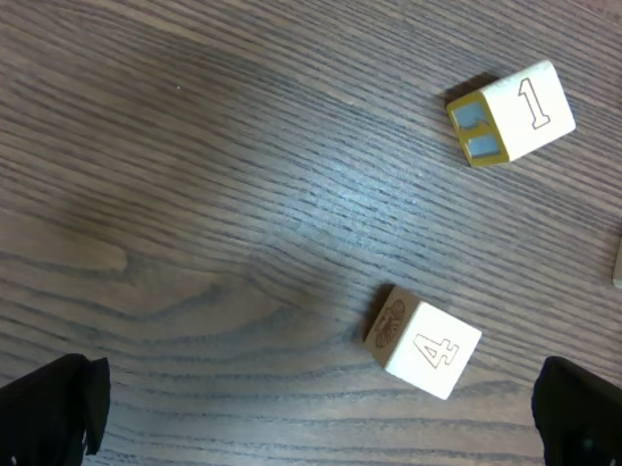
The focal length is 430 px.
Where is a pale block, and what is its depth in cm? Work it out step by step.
Location: (422, 342)
Edge pixels: (376, 319), (464, 368)
Apparent span = sqrt((464 - 376)**2 + (368 - 319)**2) = 101 px
True span ~ 3.9 cm
Distance from the camera = focal length * true span / apparent span = 430 * 3.9 / 101 = 16.6 cm
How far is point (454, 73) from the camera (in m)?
0.19
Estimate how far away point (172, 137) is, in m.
0.17
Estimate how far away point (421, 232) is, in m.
0.19
